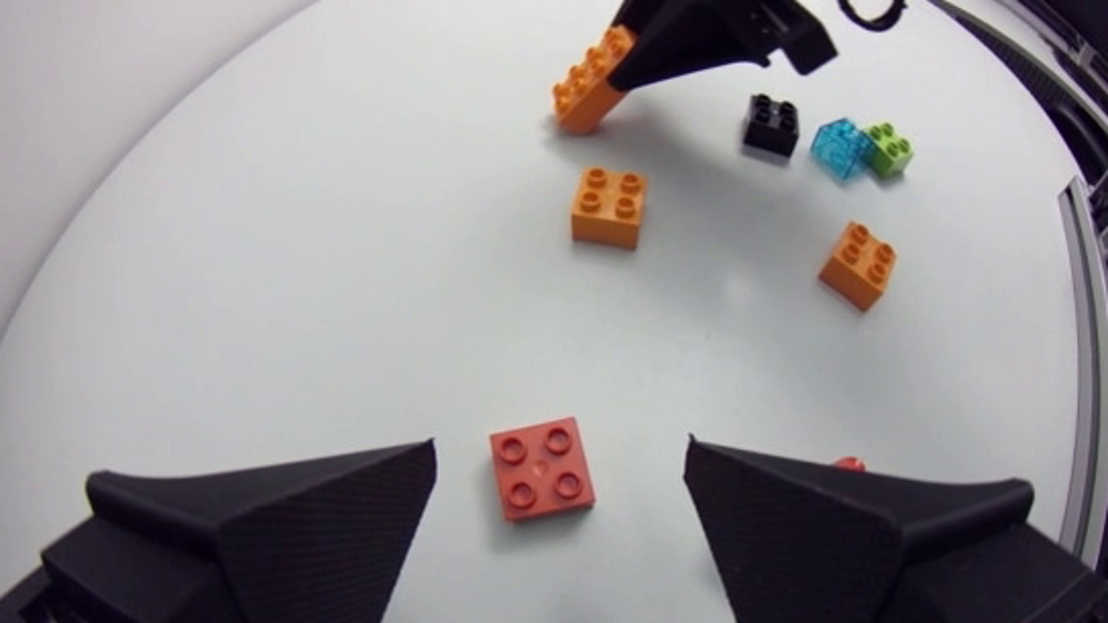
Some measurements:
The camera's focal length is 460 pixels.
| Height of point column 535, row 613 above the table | 0.000 metres |
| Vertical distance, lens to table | 0.177 metres |
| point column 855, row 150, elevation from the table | 0.019 metres |
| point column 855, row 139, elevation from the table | 0.019 metres |
